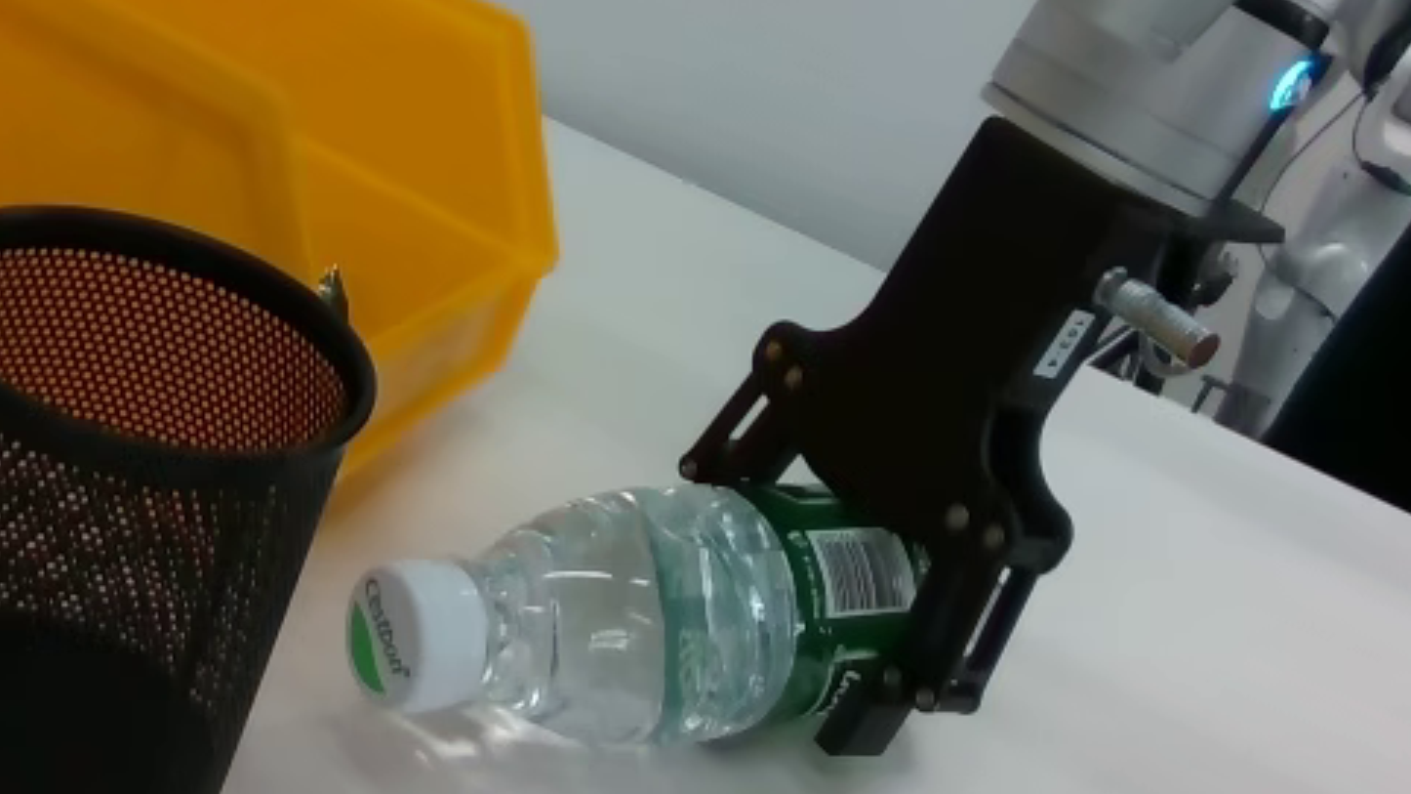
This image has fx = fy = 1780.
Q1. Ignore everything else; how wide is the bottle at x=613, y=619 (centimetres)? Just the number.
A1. 5.8

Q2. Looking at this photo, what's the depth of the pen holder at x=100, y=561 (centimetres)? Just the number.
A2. 28.9

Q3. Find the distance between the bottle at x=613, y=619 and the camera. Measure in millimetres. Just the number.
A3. 400

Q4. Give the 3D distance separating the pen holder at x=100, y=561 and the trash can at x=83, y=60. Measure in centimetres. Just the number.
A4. 15.6

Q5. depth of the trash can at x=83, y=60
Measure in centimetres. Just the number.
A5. 40.6

